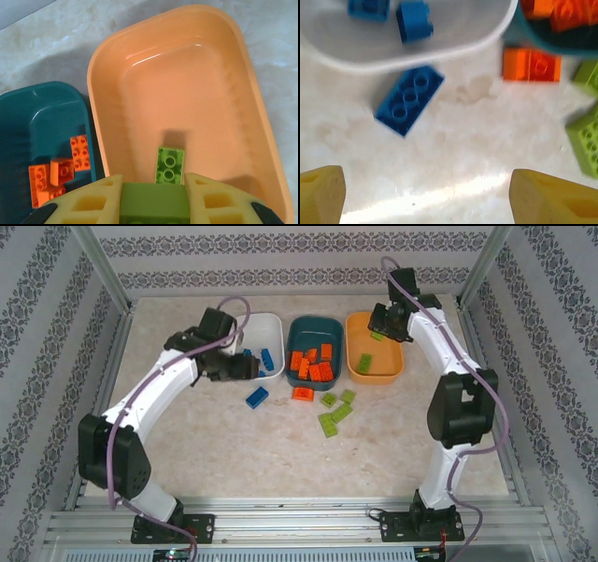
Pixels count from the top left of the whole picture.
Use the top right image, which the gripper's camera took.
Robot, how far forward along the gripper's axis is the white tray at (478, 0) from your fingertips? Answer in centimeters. Roughly 17.3 centimeters
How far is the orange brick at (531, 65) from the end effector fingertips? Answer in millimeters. Roughly 200 millimeters
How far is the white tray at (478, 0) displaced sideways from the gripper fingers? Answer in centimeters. 4.4 centimeters right
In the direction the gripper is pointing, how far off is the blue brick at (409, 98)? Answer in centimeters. Roughly 13.1 centimeters
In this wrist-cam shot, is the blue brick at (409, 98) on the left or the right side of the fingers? Left
